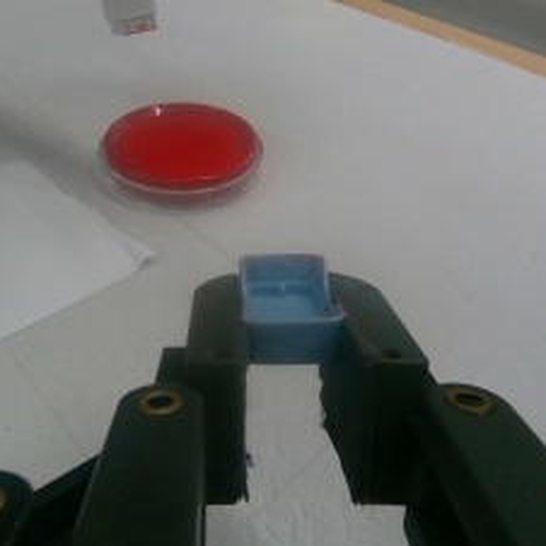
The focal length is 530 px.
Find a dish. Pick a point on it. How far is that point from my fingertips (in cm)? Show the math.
Where the fingertips would meet: at (277, 320), depth ≈ 11.2 cm
Dish: at (182, 146), depth ≈ 25.8 cm
Ahead = object depth - fingertip depth = 25.8 - 11.2 = 14.6 cm
Right of the fingertips ≈ -3.5 cm
Down from the fingertips ≈ -7.7 cm
Straight-line distance = √(ahead² + right² + down²) = √(14.6² + (-3.5)² + (-7.7)²) = 16.9 cm
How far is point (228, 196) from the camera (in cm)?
24.8
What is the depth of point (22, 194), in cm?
24.5
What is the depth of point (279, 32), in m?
0.405
